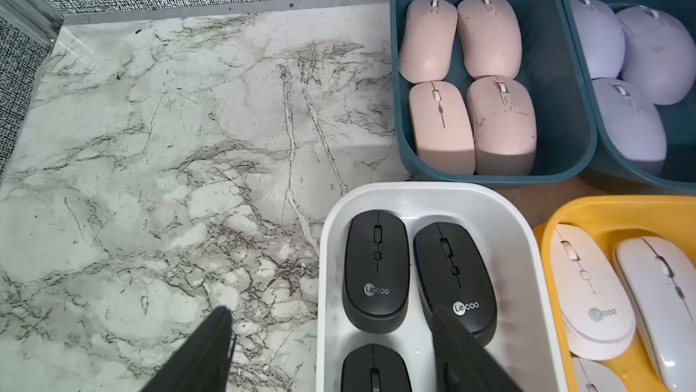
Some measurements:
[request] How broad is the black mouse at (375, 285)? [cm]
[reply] Approx. 5.4 centimetres
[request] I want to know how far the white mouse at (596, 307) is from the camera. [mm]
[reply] Approx. 229 millimetres
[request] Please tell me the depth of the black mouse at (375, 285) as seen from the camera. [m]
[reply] Approx. 0.241 metres
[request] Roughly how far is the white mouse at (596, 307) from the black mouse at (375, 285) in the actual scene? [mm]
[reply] Approx. 170 millimetres
